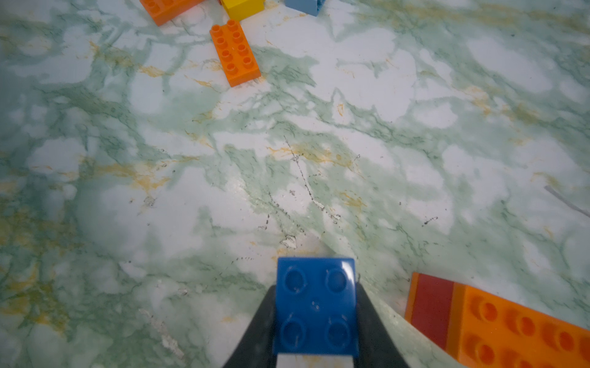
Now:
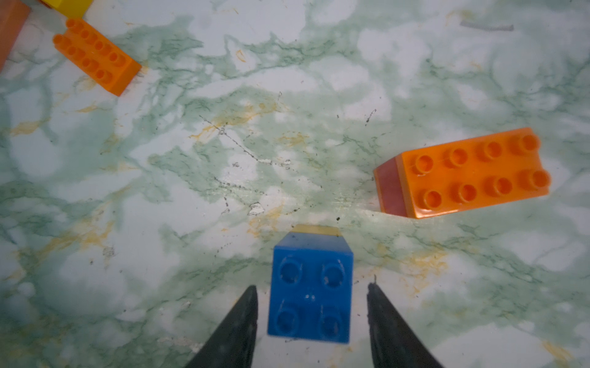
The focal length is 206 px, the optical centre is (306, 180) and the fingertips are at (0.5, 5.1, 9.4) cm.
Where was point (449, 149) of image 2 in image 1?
[516, 311]
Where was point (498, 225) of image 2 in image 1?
out of view
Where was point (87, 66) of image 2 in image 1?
[224, 56]
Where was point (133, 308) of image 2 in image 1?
[138, 264]
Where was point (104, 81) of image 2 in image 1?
[229, 72]
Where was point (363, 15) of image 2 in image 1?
[457, 133]
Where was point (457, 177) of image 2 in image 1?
[517, 346]
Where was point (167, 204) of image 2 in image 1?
[219, 191]
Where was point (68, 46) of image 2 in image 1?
[219, 36]
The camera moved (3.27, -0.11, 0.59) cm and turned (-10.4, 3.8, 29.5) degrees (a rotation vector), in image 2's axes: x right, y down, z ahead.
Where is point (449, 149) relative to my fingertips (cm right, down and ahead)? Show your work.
In image 1: (516, 311)
Lens distortion: small
With the camera's turn undone = (516, 311) rotated by (10.4, -3.8, -29.5) degrees = (505, 158)
Disparity in x = 505 − 449 = 56 px
Pixels from centre = 505 − 306 = 199 px
Depth = (focal length × move right − pixels from centre × move ahead) / disparity = (206 × 3.27 − 199 × 0.59) / 56 = (673.62 − 117.41) / 56 = 556.21 / 56 = 9.9 cm
Right of the camera = (x − centre x) × depth / focal length = (449 − 306) × 9.9 / 206 = 6.9 cm
Down from the camera = (y − centre y) × depth / focal length = (149 − 180) × 9.9 / 206 = -1.5 cm
From the fingertips = (right, down, depth) − fingertips = (6.9, -1.5, 9.9) − (0.5, 5.1, 9.4) = (6.4, -6.6, 0.5) cm
Between the fingers? no
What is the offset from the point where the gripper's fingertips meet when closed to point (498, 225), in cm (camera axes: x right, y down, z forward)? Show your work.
In image 1: out of view, so can't triangulate
Depth ≈ 15.4 cm
Right of the camera ≈ 14.4 cm
Down from the camera ≈ 3.2 cm
From the fingertips = (right, down, depth) − fingertips = (14.4, 3.2, 15.4) − (0.5, 5.1, 9.4) = (13.9, -1.9, 6.0) cm
Between the fingers? no
